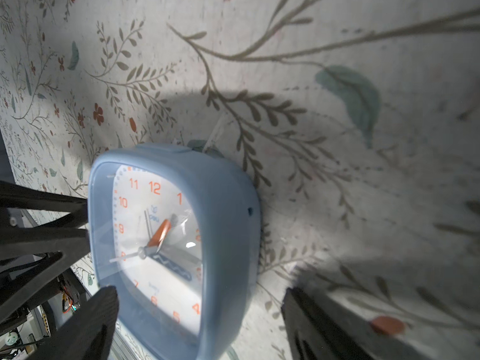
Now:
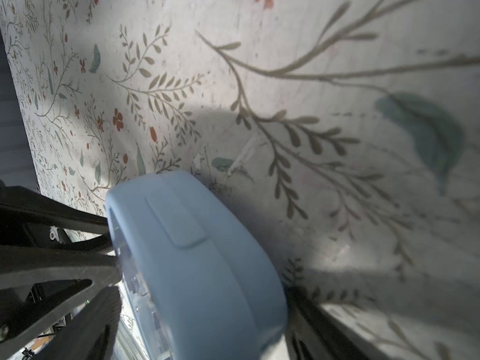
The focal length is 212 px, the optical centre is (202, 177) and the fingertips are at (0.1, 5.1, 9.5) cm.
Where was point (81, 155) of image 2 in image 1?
[63, 154]
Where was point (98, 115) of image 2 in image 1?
[78, 112]
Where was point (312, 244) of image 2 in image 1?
[276, 208]
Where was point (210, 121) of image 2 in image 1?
[184, 106]
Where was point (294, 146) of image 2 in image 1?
[256, 121]
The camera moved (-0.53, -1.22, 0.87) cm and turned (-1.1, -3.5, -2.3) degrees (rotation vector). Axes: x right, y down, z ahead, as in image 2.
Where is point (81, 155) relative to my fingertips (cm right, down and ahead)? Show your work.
Same point in image 1: (63, 154)
Lens distortion: small
With the camera's turn undone = (63, 154) rotated by (1.1, 3.5, 2.3) degrees = (82, 146)
Parallax in y = 146 - 155 = -9 px, too small to triangulate
Depth ≈ 24.9 cm
Right of the camera ≈ -14.1 cm
Down from the camera ≈ -2.4 cm
Offset = (right, down, depth) - fingertips = (-14.1, -2.4, 24.9) - (0.1, 5.1, 9.5) = (-14.2, -7.5, 15.4) cm
Between the fingers? no
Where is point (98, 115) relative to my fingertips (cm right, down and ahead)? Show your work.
Same point in image 1: (78, 112)
Lens distortion: small
With the camera's turn undone = (78, 112) rotated by (1.1, 3.5, 2.3) degrees = (97, 105)
Parallax in y = 105 - 115 = -10 px
Pixels from centre = 105 - 177 = -72 px
Depth = (focal length * move down - pixels from centre * move ahead) / parallax = (212 * (-1.22) - (-72) * 0.87) / (-10) = (-258.64 - (-62.64)) / (-10) = -196 / (-10) = 19.6 cm
Right of the camera ≈ -9.5 cm
Down from the camera ≈ -5.3 cm
Offset = (right, down, depth) - fingertips = (-9.5, -5.3, 19.6) - (0.1, 5.1, 9.5) = (-9.6, -10.4, 10.1) cm
Between the fingers? no
